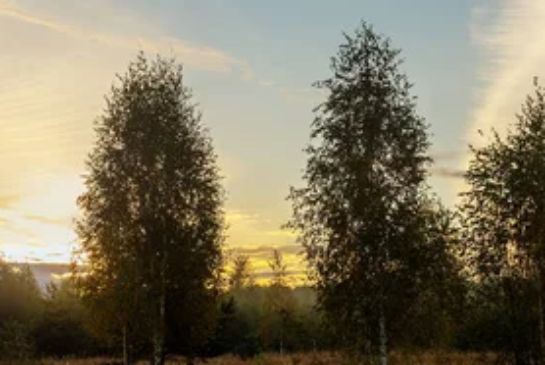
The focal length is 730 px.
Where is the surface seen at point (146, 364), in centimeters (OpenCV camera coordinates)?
(-629, 906, 3520)

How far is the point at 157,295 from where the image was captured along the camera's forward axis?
2648 cm

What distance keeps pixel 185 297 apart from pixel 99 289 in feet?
10.9

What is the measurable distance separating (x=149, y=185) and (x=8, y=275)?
160 ft

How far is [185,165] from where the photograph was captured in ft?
90.0

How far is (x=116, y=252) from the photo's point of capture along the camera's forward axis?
2649 cm

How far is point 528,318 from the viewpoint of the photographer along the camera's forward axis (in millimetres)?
20282

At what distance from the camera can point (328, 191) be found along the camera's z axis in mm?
27192

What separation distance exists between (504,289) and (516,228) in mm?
1702

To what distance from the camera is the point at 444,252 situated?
26.5 meters

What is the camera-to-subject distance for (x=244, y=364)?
121ft

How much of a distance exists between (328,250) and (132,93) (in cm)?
951

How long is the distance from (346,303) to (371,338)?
158 centimetres

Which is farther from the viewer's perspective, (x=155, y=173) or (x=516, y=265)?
(x=155, y=173)

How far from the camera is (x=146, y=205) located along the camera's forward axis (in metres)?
27.0

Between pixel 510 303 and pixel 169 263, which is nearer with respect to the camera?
pixel 510 303

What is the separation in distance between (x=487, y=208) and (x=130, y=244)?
12.4 m

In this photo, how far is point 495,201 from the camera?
69.9 feet

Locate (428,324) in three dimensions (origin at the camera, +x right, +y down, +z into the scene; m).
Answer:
(5.48, 5.11, 26.57)

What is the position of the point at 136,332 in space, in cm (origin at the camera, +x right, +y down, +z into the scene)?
(-521, 575, 2705)

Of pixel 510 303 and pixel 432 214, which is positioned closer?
pixel 510 303
